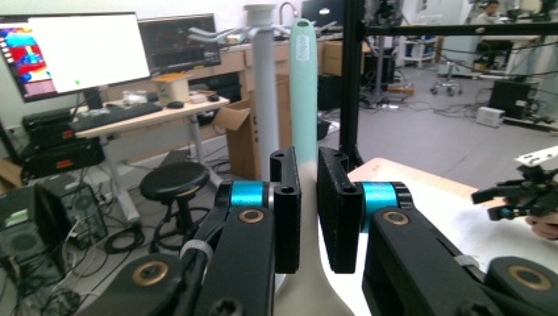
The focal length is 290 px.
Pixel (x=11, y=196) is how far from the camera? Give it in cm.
The depth of pixel (x=11, y=196) is 133cm.

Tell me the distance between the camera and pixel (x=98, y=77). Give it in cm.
Relative to the camera, pixel (x=98, y=77) sits at a depth of 148cm.

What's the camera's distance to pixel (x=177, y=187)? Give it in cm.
Pixel (x=177, y=187) lies at roughly 121cm from the camera.

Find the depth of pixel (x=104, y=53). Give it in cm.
The picture puts pixel (x=104, y=53) at a depth of 147cm.

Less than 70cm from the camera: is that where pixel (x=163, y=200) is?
No

